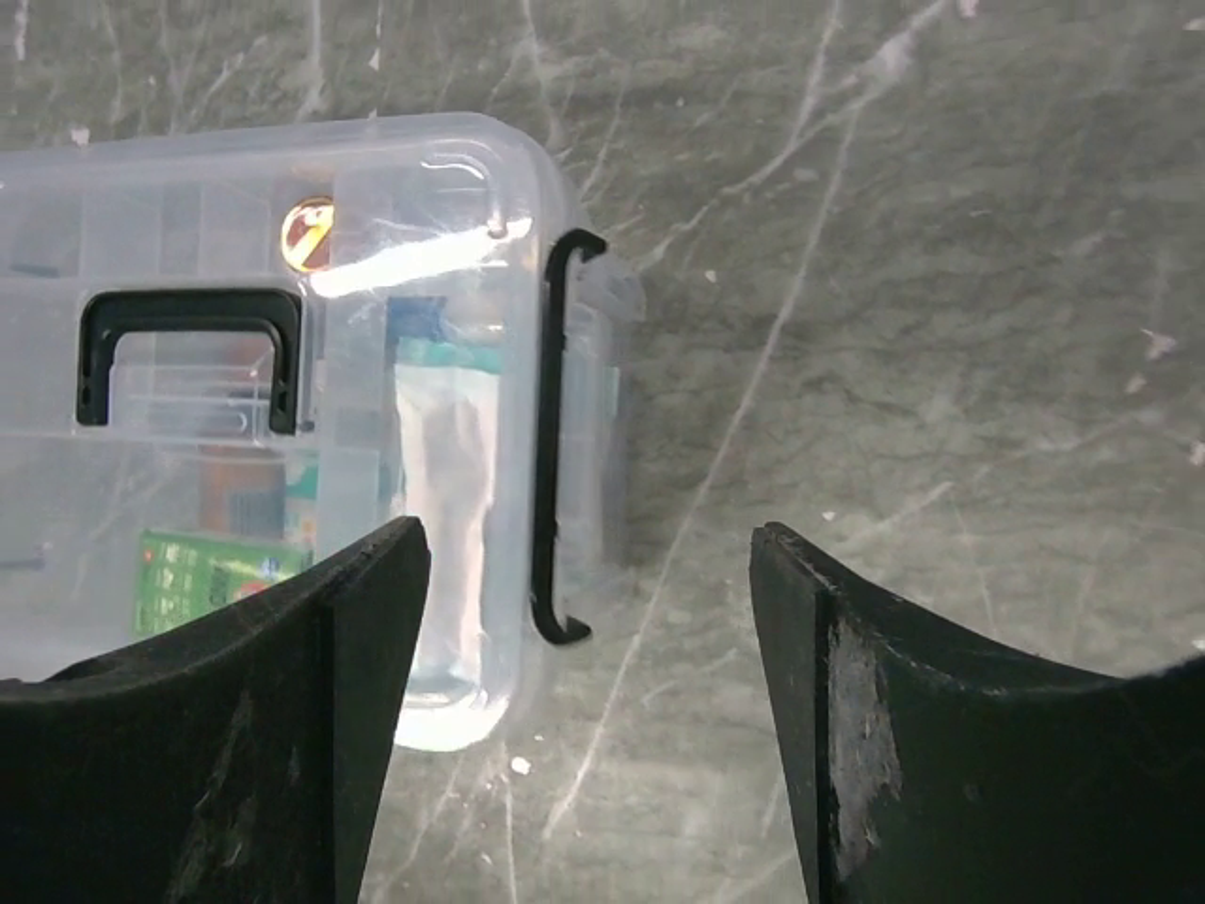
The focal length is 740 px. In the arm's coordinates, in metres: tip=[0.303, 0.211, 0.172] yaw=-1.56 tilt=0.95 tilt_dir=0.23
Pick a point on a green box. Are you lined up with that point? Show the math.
Green box: at (194, 573)
Spot straight below the gripper: (721, 502)
Error right in the picture ≈ -0.135 m
Error up in the picture ≈ -0.019 m
Picture right, in the arm's axes = (cos(yaw), sin(yaw)) = (cos(-1.56), sin(-1.56)) = (0.011, -1.000)
Picture up, in the arm's axes = (-sin(yaw), cos(yaw)) = (1.000, 0.011)
Move = error right * picture right + error up * picture up = -0.135 * (0.011, -1.000) + (-0.019) * (1.000, 0.011) = (-0.020, 0.135) m
New position = tip + move = (0.303, 0.211) + (-0.020, 0.135) = (0.283, 0.346) m
Length of the move = sqrt((-0.020)^2 + 0.135^2) = 0.136 m
Lined up (within 0.02 m)? 0.136 >= 0.02, so no
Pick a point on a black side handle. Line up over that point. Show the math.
Black side handle: at (270, 311)
Spot straight below the gripper: (721, 502)
Error right in the picture ≈ -0.103 m
Error up in the picture ≈ 0.055 m
Picture right, in the arm's axes = (cos(yaw), sin(yaw)) = (cos(-1.56), sin(-1.56)) = (0.011, -1.000)
Picture up, in the arm's axes = (-sin(yaw), cos(yaw)) = (1.000, 0.011)
Move = error right * picture right + error up * picture up = -0.103 * (0.011, -1.000) + 0.055 * (1.000, 0.011) = (0.054, 0.104) m
New position = tip + move = (0.303, 0.211) + (0.054, 0.104) = (0.357, 0.315) m
Length of the move = sqrt(0.054^2 + 0.104^2) = 0.117 m
Already lined up (within 0.02 m)? 0.117 >= 0.02, so no
